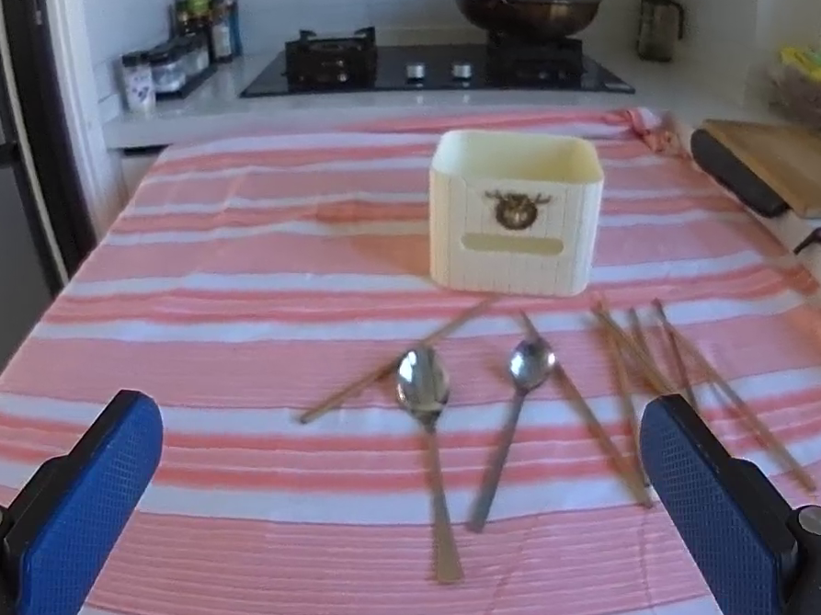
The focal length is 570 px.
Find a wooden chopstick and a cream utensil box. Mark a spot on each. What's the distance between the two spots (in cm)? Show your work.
Wooden chopstick: pixel (759, 430), depth ≈ 36.8 cm
Cream utensil box: pixel (514, 202), depth ≈ 49.7 cm
Offset across the image ≈ 26.2 cm
Depth offset = 49.7 − 36.8 = 12.9 cm
Distance = √(offset across the image² + depth offset²) = √(26.2² + 12.9²) = 29.2 cm
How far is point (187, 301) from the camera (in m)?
0.545
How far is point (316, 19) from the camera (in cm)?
138.8
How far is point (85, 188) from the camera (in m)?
0.910
